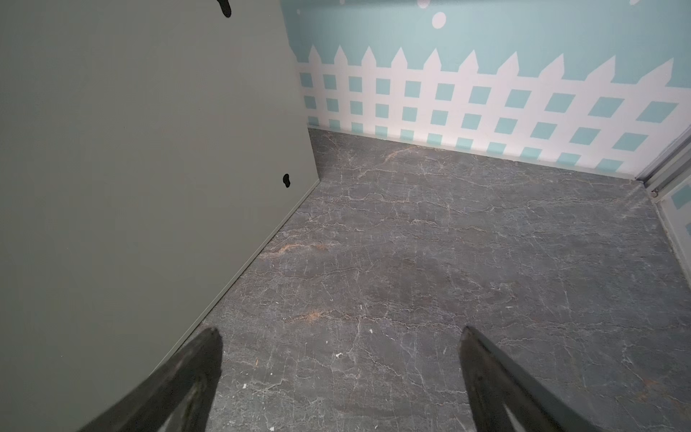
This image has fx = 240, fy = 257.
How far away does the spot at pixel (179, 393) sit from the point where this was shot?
Estimated at 7.1 cm.
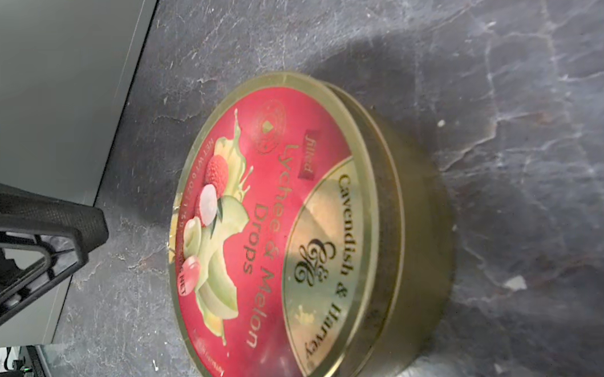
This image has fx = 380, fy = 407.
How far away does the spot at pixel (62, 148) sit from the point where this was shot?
Estimated at 31.0 cm.
